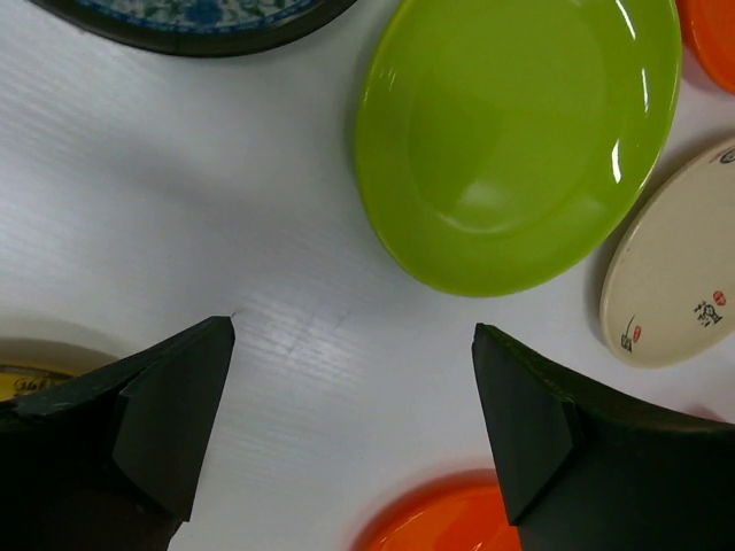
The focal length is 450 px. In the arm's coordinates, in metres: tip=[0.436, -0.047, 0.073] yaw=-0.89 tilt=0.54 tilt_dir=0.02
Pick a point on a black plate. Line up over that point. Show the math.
Black plate: pixel (175, 28)
Where the gripper would land: (308, 260)
Error right in the image ≈ -0.040 m
Error up in the image ≈ 0.089 m
Image right, in the arm's axes = (cos(yaw), sin(yaw)) = (cos(-0.89), sin(-0.89)) = (0.629, -0.777)
Image up, in the arm's axes = (-sin(yaw), cos(yaw)) = (0.777, 0.629)
Move = error right · image right + error up · image up = -0.040 · (0.629, -0.777) + 0.089 · (0.777, 0.629) = (0.044, 0.087) m
Goal = tip + move = (0.436, -0.047) + (0.044, 0.087) = (0.480, 0.040) m
Length of the move = √(0.044² + 0.087²) = 0.097 m
Lined up before moving (within 0.02 m)? 0.097 ≥ 0.02, so no
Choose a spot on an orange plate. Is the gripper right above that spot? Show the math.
Orange plate: pixel (455, 513)
Where the gripper would land: (308, 260)
Error right in the image ≈ 0.094 m
Error up in the image ≈ -0.211 m
Image right, in the arm's axes = (cos(yaw), sin(yaw)) = (cos(-0.89), sin(-0.89)) = (0.629, -0.777)
Image up, in the arm's axes = (-sin(yaw), cos(yaw)) = (0.777, 0.629)
Move = error right · image right + error up · image up = 0.094 · (0.629, -0.777) + (-0.211) · (0.777, 0.629) = (-0.105, -0.206) m
Goal = tip + move = (0.436, -0.047) + (-0.105, -0.206) = (0.331, -0.253) m
Length of the move = √((-0.105)² + (-0.206)²) = 0.231 m
Lined up (within 0.02 m)? 0.231 ≥ 0.02, so no
